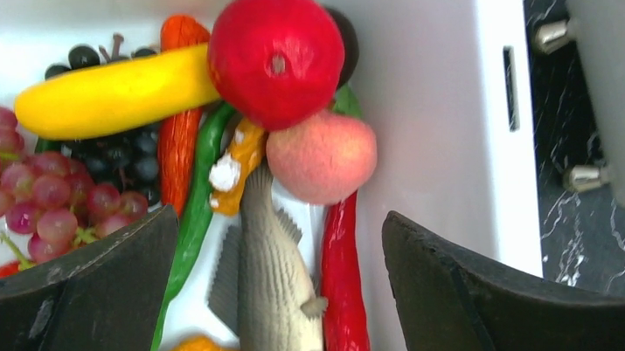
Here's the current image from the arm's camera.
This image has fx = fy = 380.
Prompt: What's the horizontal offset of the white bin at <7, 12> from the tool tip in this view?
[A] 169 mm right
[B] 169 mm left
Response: [B]

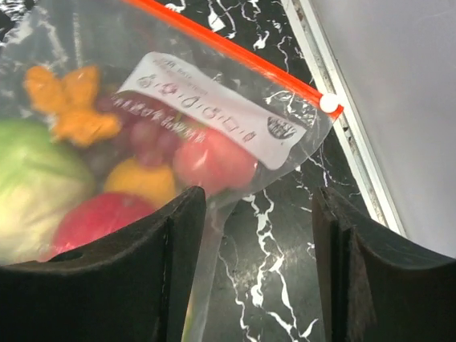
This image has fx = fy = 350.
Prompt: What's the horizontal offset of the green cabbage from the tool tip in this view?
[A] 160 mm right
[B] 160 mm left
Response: [B]

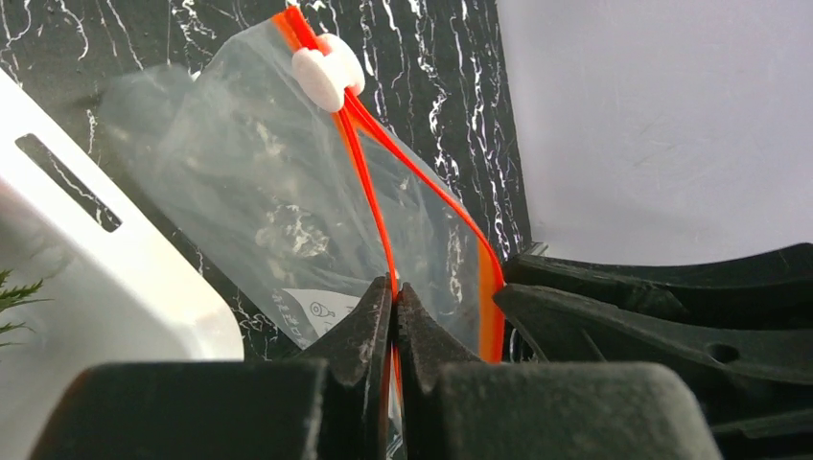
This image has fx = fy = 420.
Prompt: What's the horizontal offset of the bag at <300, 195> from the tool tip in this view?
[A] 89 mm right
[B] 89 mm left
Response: [B]

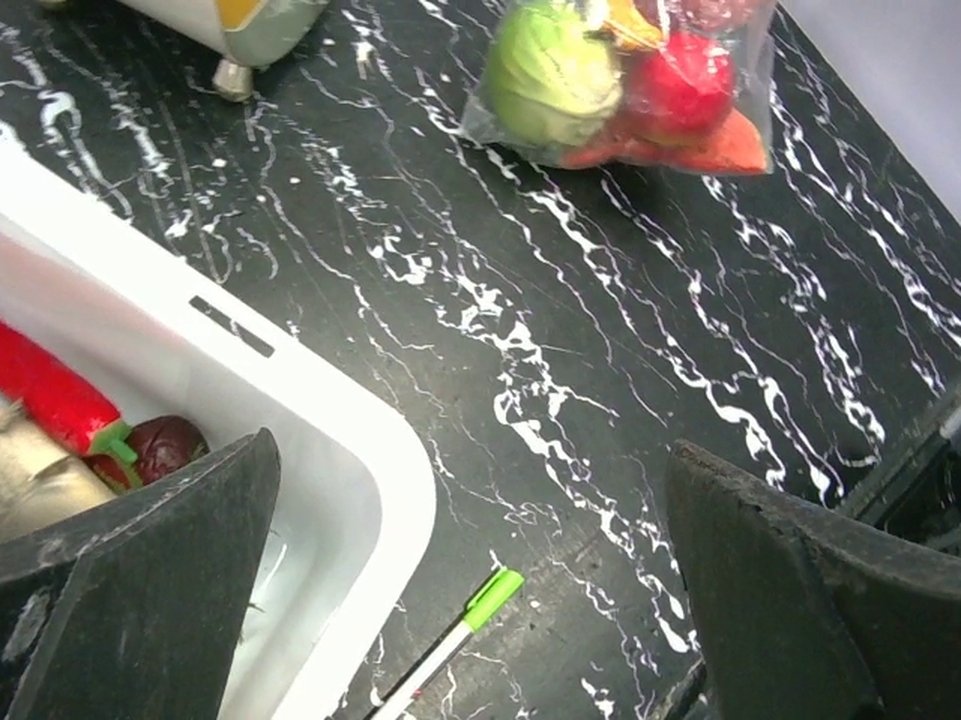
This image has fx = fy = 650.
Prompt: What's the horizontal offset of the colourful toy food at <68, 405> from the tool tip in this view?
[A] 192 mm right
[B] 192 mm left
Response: [B]

